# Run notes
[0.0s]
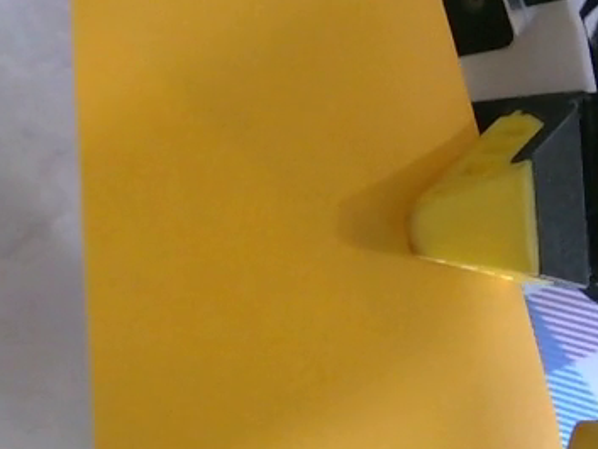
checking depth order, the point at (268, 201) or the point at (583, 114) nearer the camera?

The point at (268, 201).

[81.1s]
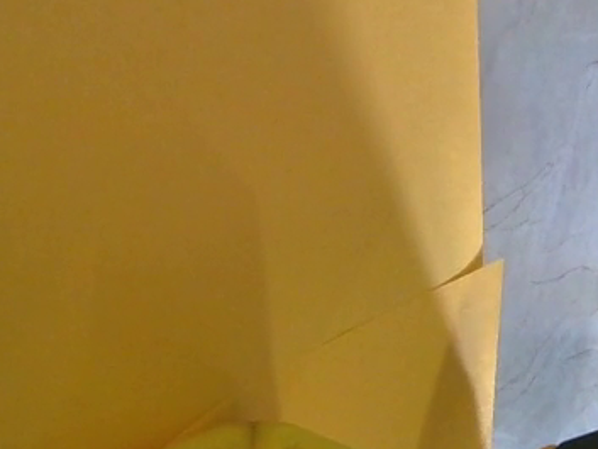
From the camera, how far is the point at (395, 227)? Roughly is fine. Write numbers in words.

Eleven centimetres.

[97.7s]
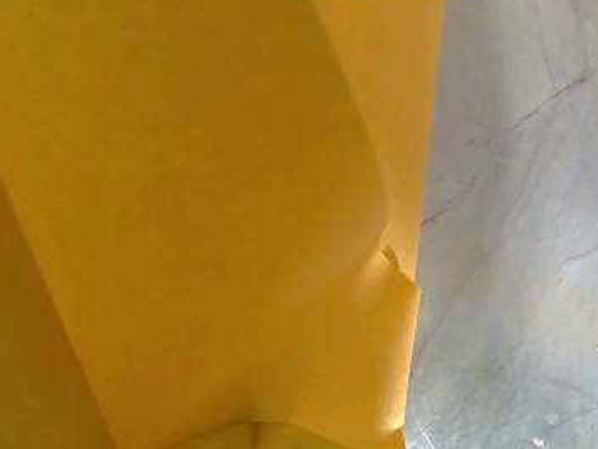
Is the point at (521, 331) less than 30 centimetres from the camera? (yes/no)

Yes.

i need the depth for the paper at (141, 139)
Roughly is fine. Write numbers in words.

Six centimetres.

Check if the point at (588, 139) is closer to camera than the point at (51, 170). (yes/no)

No.

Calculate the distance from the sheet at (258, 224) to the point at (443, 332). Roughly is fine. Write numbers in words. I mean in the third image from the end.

Six centimetres.

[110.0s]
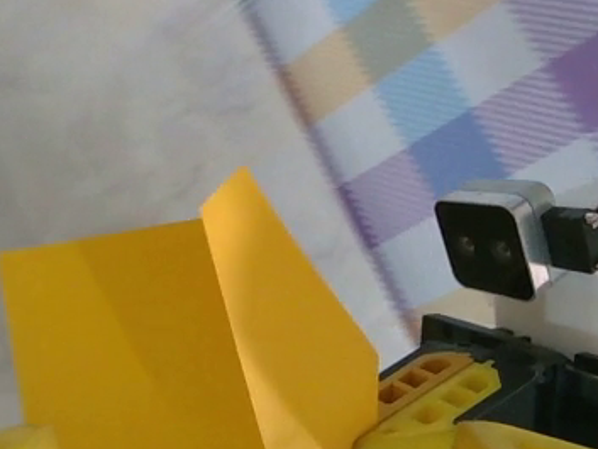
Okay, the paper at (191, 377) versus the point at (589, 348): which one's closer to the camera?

The paper at (191, 377).

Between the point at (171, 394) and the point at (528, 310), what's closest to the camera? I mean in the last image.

The point at (171, 394).

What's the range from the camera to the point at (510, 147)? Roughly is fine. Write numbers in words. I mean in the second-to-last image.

Twelve centimetres.

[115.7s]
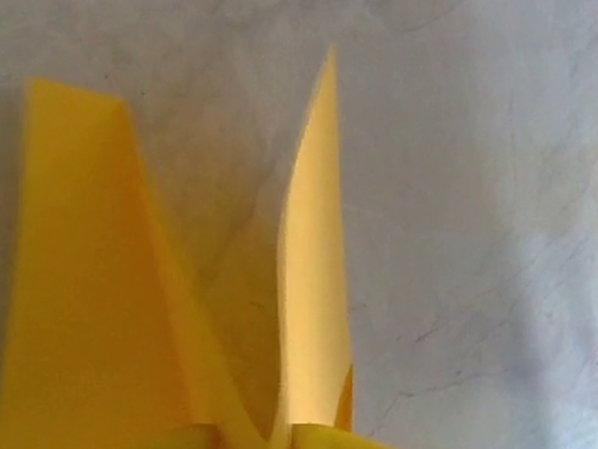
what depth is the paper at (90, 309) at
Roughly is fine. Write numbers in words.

Twelve centimetres.

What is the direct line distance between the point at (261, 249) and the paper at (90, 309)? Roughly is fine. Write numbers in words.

Five centimetres.

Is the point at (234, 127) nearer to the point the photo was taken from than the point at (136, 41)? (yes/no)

No.

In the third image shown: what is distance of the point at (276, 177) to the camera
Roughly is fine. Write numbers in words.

Eight centimetres.

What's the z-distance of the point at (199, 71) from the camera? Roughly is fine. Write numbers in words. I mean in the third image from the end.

Seven centimetres.

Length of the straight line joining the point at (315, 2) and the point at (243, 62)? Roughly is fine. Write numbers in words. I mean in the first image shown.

Three centimetres.

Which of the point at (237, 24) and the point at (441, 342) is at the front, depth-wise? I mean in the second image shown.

The point at (237, 24).

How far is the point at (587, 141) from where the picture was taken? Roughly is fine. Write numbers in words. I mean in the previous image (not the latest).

Seventy-two centimetres.

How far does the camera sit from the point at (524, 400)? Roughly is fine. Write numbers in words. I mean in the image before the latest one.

Twenty-four centimetres.

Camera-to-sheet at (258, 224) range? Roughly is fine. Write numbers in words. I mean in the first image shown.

Nineteen centimetres.

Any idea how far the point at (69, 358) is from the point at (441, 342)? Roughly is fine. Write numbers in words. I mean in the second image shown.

Eight centimetres.

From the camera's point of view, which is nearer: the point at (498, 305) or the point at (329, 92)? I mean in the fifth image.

The point at (329, 92).

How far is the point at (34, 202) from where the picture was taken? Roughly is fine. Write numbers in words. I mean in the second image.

Seven centimetres.

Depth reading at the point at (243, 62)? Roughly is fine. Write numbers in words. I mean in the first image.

Nineteen centimetres.

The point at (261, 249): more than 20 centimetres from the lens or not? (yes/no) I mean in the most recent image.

No.

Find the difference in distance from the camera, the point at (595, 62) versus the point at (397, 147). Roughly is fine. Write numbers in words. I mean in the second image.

Five centimetres.

